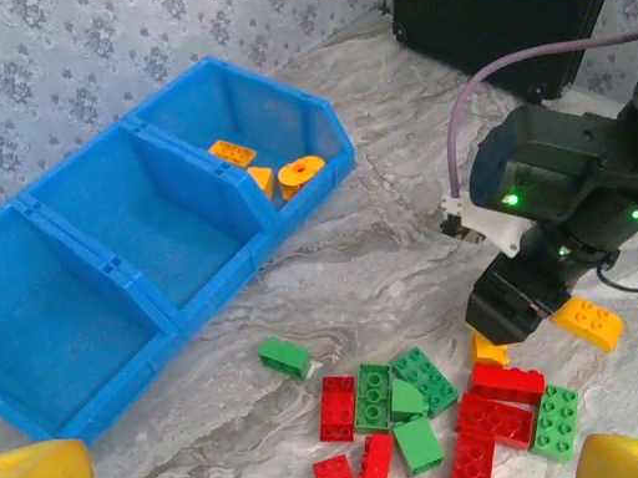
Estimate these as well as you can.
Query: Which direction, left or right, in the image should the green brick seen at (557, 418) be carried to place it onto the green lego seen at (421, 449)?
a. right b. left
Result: b.
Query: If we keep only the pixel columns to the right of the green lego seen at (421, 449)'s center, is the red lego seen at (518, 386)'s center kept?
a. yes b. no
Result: a.
